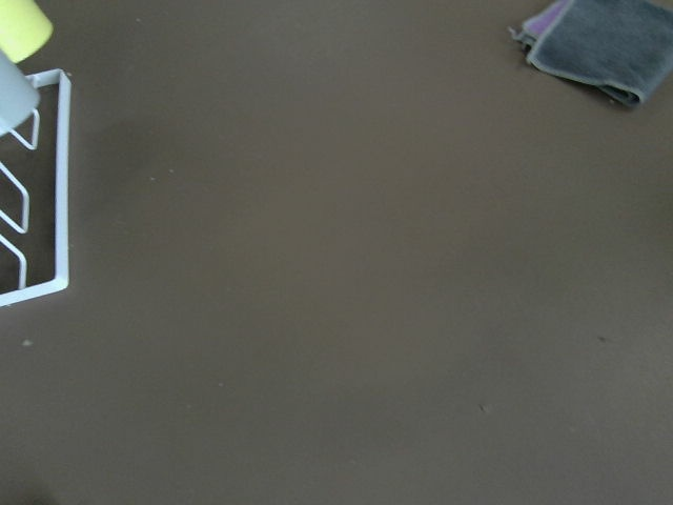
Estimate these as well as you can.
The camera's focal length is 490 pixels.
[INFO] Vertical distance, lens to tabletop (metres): 0.322
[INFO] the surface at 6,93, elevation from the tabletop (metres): 0.108
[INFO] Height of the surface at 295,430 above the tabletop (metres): 0.000
